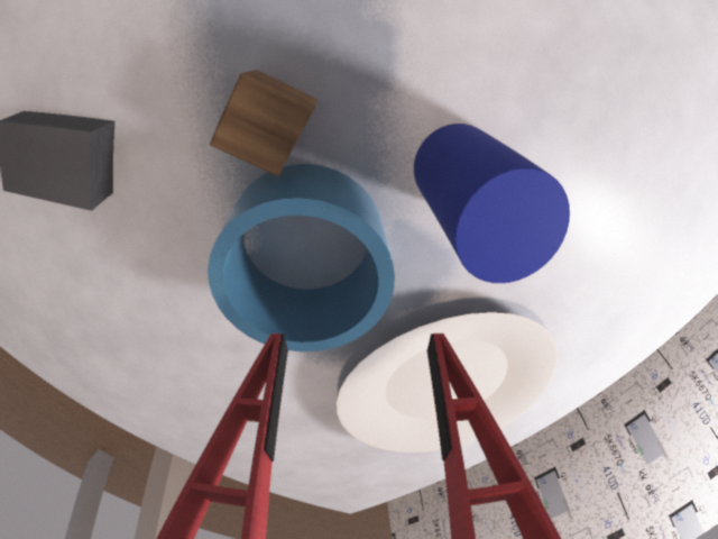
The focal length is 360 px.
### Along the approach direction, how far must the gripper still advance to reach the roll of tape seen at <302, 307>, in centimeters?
Close to 8 cm.

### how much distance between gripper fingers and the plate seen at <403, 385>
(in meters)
0.19 m, roughly.

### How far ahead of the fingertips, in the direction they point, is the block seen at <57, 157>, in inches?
Looks like 3 in.

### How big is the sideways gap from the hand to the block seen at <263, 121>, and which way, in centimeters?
Looks like 4 cm left.

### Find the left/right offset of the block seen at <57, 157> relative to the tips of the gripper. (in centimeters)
Estimate: 16 cm left.

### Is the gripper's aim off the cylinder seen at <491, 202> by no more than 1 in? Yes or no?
no

